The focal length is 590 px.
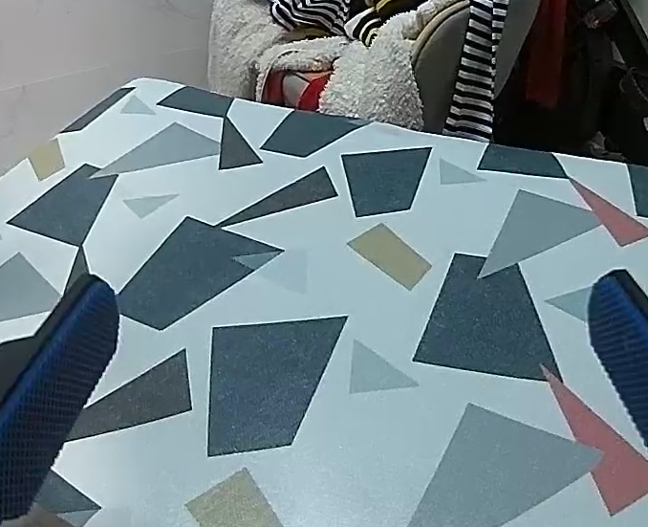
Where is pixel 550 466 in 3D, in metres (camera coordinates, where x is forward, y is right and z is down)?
(0.376, 0.152, 0.150)

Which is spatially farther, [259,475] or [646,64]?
[646,64]

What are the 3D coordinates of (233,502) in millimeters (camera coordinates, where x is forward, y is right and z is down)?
(373, -61, 165)

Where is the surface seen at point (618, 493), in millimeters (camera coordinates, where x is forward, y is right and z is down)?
(350, 194, 170)

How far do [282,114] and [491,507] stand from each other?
1.922 ft

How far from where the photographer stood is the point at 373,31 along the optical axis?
3.003ft

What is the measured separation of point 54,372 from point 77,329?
1.1 centimetres

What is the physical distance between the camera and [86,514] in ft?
1.194

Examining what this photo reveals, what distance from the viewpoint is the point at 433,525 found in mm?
354

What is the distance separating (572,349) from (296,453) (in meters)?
0.234

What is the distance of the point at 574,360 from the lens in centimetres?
44.6

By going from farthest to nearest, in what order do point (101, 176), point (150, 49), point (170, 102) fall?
point (150, 49), point (170, 102), point (101, 176)

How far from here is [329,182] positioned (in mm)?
659

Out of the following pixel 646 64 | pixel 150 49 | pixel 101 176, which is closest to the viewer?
pixel 101 176

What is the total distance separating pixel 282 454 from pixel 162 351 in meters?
0.139

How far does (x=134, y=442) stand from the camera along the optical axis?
0.408 metres

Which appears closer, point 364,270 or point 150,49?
point 364,270

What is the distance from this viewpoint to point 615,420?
395 millimetres

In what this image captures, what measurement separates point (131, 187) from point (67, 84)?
734 millimetres

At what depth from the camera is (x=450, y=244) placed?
56.9cm

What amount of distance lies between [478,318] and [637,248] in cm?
20.1

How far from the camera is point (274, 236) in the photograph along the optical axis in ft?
1.925
